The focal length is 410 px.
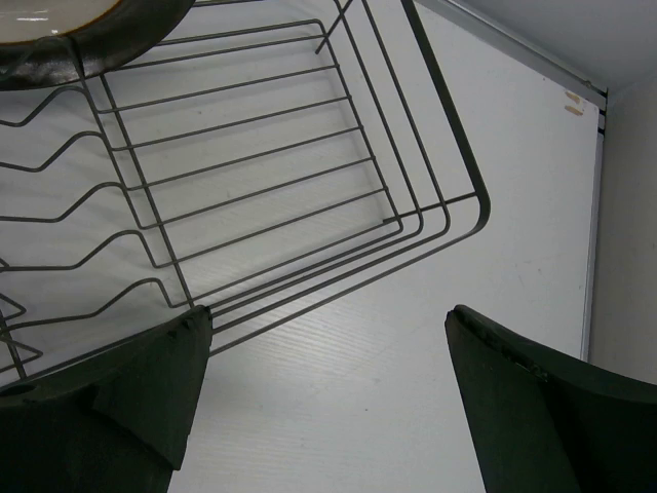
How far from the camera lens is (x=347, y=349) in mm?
349

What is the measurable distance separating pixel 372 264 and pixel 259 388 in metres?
0.143

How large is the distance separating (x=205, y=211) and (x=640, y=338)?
1.618 feet

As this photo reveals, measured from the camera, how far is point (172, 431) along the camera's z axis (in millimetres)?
111

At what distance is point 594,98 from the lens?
0.538m

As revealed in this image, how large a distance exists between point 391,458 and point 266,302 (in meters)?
0.176

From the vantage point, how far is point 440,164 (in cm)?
41.1

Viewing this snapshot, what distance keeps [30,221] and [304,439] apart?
257mm

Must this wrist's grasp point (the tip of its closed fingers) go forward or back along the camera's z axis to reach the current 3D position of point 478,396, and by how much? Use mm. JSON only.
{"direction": "back", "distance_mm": 33}

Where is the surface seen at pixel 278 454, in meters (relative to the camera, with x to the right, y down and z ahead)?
(-0.043, 0.162, 0.316)

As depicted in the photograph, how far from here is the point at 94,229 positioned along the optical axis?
0.947ft

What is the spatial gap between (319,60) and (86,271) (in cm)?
26.8

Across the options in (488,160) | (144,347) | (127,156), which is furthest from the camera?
(488,160)

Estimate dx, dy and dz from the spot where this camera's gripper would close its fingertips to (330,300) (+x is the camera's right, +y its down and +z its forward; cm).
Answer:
(-0.1, 2.1, 20.1)

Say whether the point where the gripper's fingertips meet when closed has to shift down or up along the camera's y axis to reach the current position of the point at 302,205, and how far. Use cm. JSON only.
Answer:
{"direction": "up", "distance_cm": 6.1}

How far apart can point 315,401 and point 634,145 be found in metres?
0.523

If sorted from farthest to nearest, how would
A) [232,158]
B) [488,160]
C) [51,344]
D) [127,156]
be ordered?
1. [488,160]
2. [232,158]
3. [127,156]
4. [51,344]

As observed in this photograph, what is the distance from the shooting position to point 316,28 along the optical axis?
37.9 centimetres

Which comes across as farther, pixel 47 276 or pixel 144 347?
pixel 47 276

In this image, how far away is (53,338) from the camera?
27.1 cm

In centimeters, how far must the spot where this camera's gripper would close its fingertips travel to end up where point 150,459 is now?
7.2

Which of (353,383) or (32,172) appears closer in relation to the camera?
(32,172)

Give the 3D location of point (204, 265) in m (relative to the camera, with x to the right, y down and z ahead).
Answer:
(-0.100, 0.012, 0.314)

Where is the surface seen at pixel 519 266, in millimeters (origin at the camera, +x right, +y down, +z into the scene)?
(200, 18, 431)

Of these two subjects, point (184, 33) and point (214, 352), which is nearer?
point (214, 352)

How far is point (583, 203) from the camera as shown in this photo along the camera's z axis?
0.481 meters

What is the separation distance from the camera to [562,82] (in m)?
0.512
